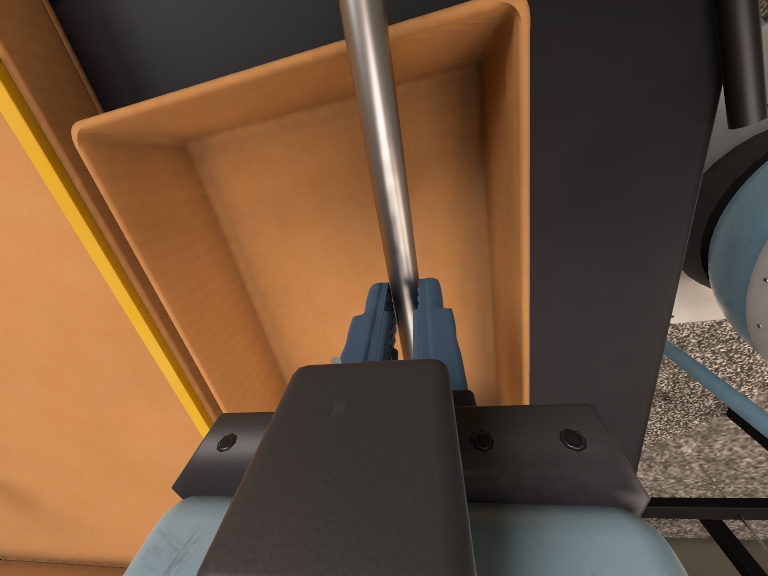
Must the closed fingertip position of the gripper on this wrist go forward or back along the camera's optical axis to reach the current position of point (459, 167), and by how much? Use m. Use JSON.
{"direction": "forward", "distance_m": 0.061}

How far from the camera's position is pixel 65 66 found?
0.21 metres

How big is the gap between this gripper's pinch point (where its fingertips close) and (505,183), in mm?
90

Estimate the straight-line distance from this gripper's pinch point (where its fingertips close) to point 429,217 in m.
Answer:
0.11

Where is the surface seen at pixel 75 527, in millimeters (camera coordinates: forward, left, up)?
(557, 599, -465)

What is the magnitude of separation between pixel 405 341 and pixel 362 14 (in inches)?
5.57

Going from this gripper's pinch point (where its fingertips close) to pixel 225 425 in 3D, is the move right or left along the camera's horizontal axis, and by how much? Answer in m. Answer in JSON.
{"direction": "left", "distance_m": 0.055}

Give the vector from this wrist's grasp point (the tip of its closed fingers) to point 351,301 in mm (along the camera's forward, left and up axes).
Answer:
(120, 44, -5)

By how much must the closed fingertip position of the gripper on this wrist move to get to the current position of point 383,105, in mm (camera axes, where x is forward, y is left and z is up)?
(-50, 13, 76)

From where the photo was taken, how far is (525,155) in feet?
0.45

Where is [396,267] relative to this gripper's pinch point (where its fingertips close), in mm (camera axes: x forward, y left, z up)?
(-17, 7, 18)

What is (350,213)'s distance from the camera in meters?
0.24

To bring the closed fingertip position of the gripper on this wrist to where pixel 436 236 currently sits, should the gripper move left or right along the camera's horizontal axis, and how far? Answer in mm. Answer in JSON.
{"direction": "right", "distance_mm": 32}

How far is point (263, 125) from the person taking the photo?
0.728 ft

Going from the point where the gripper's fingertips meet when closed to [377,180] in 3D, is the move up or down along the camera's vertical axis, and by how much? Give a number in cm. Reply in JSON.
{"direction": "up", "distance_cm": 5.3}

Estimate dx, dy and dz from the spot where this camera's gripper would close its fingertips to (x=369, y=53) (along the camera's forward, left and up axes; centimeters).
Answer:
(-5.8, 1.8, 8.9)

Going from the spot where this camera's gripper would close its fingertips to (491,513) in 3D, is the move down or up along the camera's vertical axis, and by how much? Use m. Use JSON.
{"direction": "down", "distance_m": 0.032}

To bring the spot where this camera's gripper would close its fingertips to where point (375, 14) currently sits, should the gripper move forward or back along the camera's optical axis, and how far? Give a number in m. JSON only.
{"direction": "back", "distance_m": 0.062}
